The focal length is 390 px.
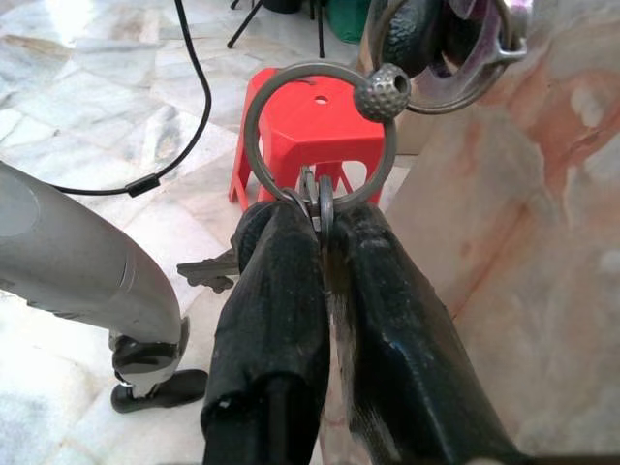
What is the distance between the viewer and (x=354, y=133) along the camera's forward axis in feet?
2.45

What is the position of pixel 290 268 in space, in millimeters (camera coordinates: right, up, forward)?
(-3, -7, 64)

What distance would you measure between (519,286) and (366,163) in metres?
0.58

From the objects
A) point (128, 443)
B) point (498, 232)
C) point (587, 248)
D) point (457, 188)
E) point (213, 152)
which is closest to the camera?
point (587, 248)

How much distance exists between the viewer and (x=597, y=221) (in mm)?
176

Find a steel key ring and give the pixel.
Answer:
(254, 115)

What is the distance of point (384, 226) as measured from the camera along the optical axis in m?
0.08

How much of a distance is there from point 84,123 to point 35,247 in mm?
1178

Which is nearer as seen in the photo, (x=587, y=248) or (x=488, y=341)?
(x=587, y=248)

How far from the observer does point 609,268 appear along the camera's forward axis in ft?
0.55

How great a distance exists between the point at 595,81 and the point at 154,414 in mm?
824

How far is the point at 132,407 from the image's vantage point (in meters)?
0.71

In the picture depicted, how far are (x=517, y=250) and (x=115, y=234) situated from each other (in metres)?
0.33

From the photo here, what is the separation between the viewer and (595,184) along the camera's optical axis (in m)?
0.18

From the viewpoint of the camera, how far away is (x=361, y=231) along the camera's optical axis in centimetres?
7.6

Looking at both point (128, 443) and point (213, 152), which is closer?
point (128, 443)

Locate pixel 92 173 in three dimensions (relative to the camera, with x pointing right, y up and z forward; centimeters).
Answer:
(-63.8, 15.2, 112.2)

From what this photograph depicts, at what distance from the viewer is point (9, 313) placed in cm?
82.5
